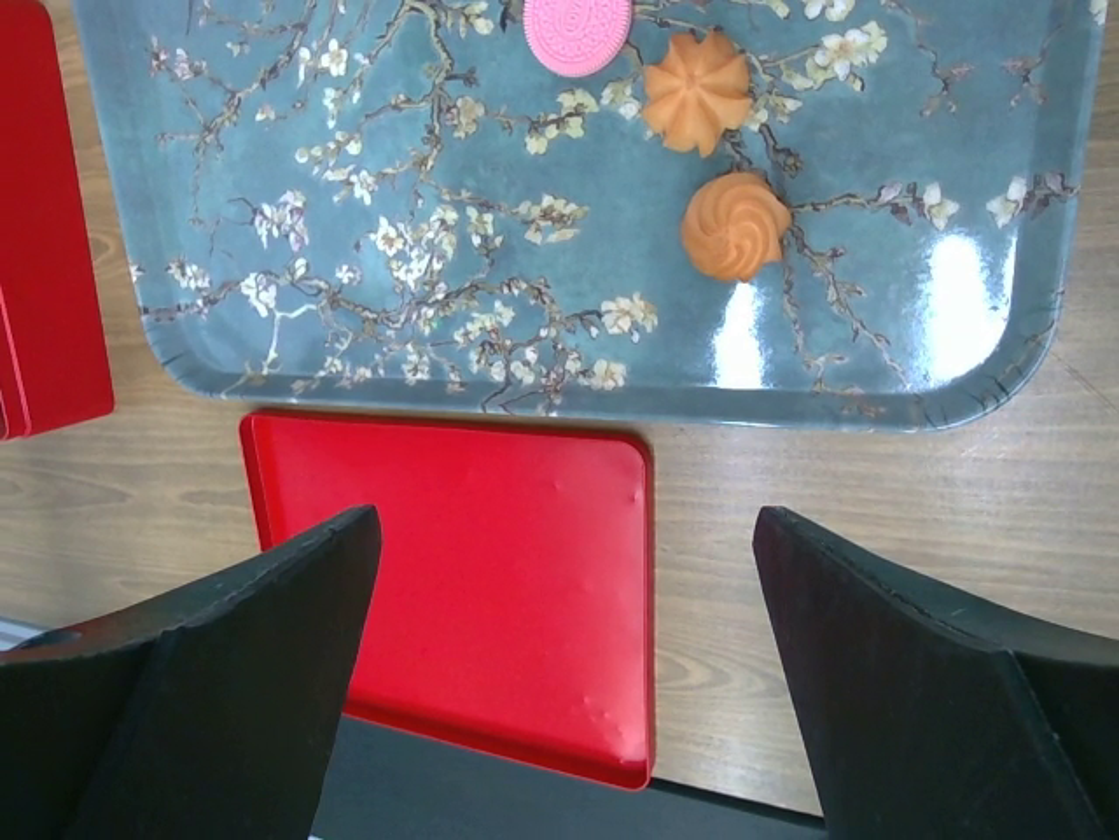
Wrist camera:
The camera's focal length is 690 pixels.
> If the orange swirl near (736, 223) is pushed straight away from the red square lid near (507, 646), which way does the orange swirl slide in the image, right or left?
right
> From the camera's view, which side of the red square lid should I push, left or right, to slide it away from the orange swirl?
right
> If you scatter-plot the objects' pixel coordinates on matplotlib's default y-up axes without inverting them, which of the orange swirl or the red square lid is plotted higher?
the red square lid
> If the blue flowered tray near (382, 214) were pushed directly toward the centre of the photo, which way would it move in the image, right or left?
right
